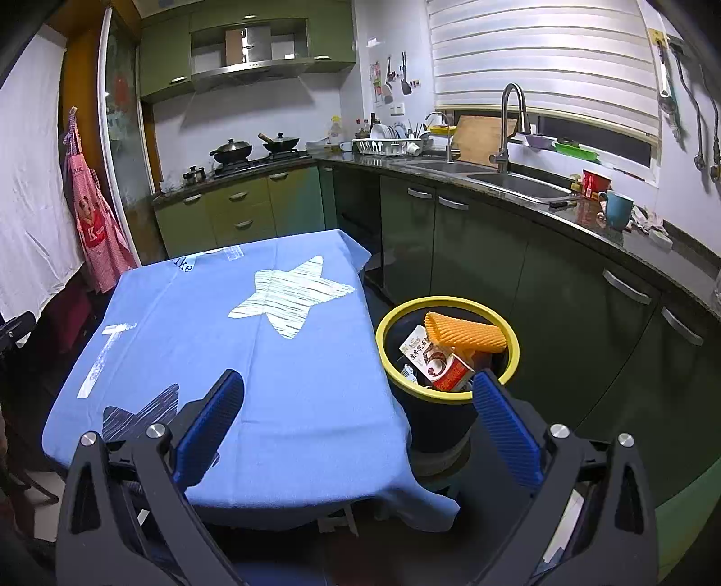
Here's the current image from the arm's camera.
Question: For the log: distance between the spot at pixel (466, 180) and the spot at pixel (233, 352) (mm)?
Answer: ~856mm

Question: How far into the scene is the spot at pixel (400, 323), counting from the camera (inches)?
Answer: ~18.8in

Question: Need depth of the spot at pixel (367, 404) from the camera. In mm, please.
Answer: ~275mm

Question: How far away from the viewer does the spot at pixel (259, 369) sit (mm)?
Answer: ~323mm

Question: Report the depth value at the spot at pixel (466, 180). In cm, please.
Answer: ~82.3cm

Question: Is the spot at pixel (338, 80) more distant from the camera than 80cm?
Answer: yes

